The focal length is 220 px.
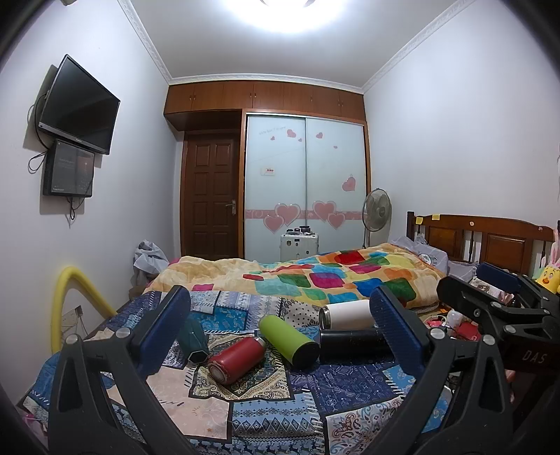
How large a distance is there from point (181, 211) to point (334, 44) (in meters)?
2.833

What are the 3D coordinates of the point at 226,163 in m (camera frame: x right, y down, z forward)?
(-0.757, -0.864, 2.862)

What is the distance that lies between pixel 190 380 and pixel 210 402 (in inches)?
2.89

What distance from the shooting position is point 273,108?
2.271 meters

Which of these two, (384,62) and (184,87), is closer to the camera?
(384,62)

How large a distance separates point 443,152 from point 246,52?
210.7cm

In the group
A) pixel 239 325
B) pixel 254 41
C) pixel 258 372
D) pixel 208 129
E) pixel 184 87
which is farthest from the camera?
pixel 208 129

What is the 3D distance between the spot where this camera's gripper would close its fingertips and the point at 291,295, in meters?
0.702

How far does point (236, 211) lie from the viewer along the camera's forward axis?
2913mm

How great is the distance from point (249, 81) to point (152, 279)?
246.8cm

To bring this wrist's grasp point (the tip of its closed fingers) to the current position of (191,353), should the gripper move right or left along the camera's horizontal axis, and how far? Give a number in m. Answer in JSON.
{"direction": "left", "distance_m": 0.174}

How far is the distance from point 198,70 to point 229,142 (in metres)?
1.159

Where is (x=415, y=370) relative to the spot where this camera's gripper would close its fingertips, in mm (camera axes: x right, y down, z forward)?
(56, 25, -70)

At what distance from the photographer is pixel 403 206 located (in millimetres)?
1852

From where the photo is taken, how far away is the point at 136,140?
1.599 meters

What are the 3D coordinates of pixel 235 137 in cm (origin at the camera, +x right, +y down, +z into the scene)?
(-65.4, -126.2, 284.7)

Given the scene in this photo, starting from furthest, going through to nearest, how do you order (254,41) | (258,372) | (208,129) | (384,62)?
(208,129) → (384,62) → (254,41) → (258,372)

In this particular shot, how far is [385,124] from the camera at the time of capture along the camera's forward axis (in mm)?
2002

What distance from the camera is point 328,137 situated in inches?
94.25

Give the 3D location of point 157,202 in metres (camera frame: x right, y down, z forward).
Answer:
(-1.445, -0.273, 2.217)

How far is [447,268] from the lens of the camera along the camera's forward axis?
1049mm

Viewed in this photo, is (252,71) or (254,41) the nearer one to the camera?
(254,41)

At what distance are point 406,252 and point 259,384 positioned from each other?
128.6 cm

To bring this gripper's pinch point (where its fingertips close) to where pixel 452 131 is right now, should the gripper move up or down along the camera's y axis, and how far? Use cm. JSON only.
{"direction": "up", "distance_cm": 72.7}

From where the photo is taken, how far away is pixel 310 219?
243.0cm

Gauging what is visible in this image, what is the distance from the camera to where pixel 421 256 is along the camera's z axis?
120.5 cm

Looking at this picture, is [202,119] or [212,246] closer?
[202,119]
